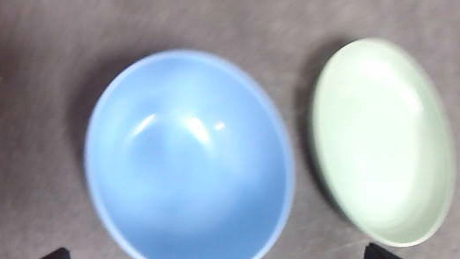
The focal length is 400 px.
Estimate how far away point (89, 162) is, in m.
0.207
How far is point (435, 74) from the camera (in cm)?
49.5
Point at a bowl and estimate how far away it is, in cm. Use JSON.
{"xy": [191, 164], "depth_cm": 28.6}
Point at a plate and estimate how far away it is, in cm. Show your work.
Location: (383, 140)
Edges: (348, 44), (415, 244)
Size in the image = sqrt((415 - 348)**2 + (244 - 44)**2) = 211 px
Real size ~ 19.7 cm
Distance = focal length * real size / size in the image = 400 * 19.7 / 211 = 37.3 cm
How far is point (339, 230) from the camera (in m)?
0.362
